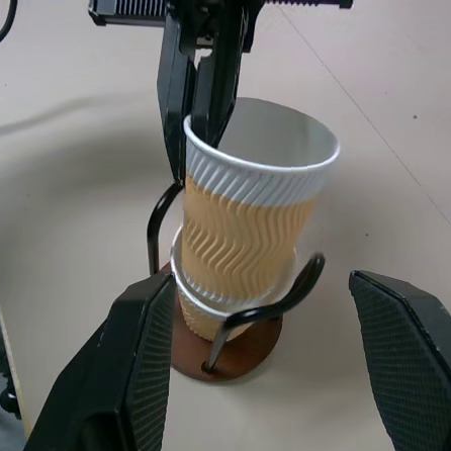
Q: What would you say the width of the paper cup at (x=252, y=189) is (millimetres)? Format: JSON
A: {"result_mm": 55}
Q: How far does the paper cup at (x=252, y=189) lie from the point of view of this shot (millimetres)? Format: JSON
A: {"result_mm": 151}
